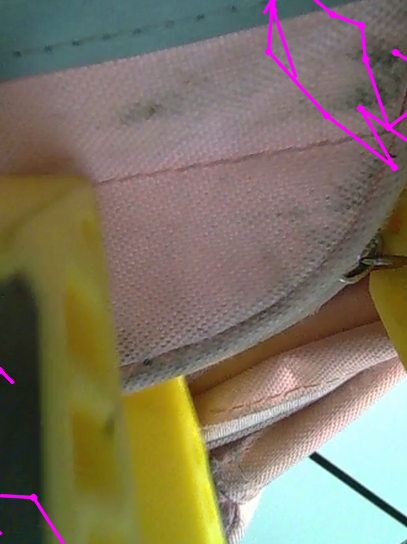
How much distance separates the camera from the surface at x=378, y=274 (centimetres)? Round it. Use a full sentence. The scene depth at the surface at x=378, y=274 is 8 cm.
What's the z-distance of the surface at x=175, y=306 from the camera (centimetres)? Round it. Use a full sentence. The distance from the camera to the surface at x=175, y=306 is 8 cm.
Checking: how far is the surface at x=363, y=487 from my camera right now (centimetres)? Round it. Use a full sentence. Relative to the camera, the surface at x=363, y=487 sits at a depth of 18 cm.
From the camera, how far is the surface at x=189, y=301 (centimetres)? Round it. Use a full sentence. The z-distance from the camera to the surface at x=189, y=301 is 8 cm.
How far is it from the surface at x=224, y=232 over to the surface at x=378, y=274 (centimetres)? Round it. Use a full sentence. A straight line from the surface at x=224, y=232 to the surface at x=378, y=274 would be 3 cm long.
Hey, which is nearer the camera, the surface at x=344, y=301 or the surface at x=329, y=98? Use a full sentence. Between the surface at x=329, y=98 and the surface at x=344, y=301, the nearer to the camera turns out to be the surface at x=329, y=98.
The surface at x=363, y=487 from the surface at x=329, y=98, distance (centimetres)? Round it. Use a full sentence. From the surface at x=363, y=487 to the surface at x=329, y=98 it is 16 cm.
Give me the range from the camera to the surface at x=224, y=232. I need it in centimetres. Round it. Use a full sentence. Measured from the camera, the surface at x=224, y=232 is 8 cm away.
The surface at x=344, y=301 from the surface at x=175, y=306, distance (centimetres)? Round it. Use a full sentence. The actual distance between the surface at x=344, y=301 and the surface at x=175, y=306 is close to 5 cm.
